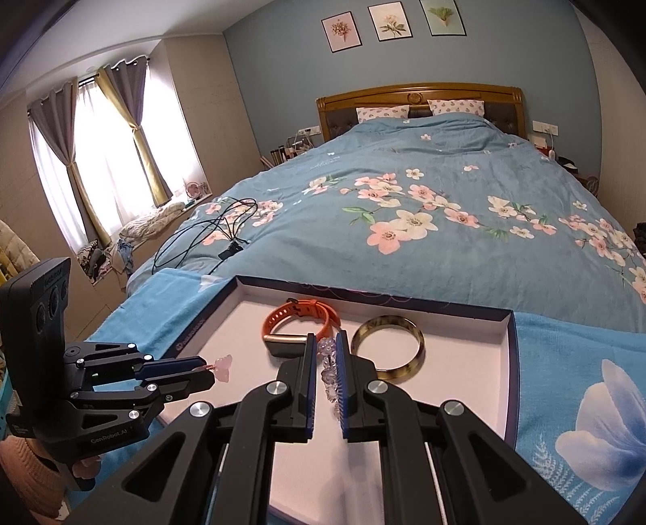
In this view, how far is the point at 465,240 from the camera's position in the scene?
1.297ft

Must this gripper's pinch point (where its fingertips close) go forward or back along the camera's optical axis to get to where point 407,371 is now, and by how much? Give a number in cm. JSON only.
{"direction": "forward", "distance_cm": 4.4}

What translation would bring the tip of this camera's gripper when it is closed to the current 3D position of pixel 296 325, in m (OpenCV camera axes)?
(-0.029, 0.009, 0.114)

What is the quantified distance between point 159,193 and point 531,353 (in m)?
2.71

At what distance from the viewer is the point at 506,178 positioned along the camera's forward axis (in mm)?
659

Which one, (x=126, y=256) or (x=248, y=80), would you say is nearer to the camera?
(x=126, y=256)

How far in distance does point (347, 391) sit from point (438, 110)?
6.498 ft

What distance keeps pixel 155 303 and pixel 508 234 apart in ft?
2.22

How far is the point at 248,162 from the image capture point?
8.208ft

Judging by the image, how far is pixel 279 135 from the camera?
2.35m

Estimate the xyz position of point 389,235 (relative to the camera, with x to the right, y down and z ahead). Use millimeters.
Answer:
(116, -80, 434)

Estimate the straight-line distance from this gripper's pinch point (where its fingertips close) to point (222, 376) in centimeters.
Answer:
9.7

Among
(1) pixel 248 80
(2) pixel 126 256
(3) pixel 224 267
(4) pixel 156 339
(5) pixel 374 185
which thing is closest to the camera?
(4) pixel 156 339

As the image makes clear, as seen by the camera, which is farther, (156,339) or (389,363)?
(156,339)

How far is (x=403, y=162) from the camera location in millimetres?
791

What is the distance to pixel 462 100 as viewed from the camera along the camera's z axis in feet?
4.01

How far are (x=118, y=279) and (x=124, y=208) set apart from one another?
762 mm

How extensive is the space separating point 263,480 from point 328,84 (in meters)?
2.50

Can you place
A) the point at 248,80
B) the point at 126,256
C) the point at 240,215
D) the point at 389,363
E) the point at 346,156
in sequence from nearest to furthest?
1. the point at 389,363
2. the point at 240,215
3. the point at 346,156
4. the point at 126,256
5. the point at 248,80

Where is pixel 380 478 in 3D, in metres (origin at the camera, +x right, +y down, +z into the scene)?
(0.036, 0.128, 0.119)

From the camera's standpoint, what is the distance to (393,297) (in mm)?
207

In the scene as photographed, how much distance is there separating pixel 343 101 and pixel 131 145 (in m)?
2.07

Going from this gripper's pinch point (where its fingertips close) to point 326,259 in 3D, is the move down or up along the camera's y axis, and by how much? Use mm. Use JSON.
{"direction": "up", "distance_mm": 73}

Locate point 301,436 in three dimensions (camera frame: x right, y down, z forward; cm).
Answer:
(-0.7, 4.9, 6.6)

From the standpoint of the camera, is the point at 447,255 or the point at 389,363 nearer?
the point at 389,363

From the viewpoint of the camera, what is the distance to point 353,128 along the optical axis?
1669 millimetres

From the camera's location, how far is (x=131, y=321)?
324mm
